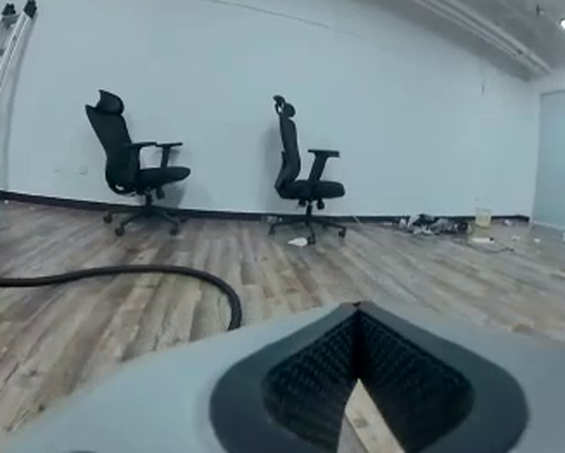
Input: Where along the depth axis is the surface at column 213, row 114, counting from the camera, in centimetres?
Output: approx. 230.2 cm
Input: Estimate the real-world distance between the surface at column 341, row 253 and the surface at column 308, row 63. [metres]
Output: approx. 1.894 m
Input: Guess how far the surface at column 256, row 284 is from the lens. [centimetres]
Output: approx. 130.9 cm
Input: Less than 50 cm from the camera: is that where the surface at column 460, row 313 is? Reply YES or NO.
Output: NO
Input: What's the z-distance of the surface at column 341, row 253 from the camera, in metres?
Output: approx. 1.828 m
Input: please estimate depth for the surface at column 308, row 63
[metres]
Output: approx. 2.310 m
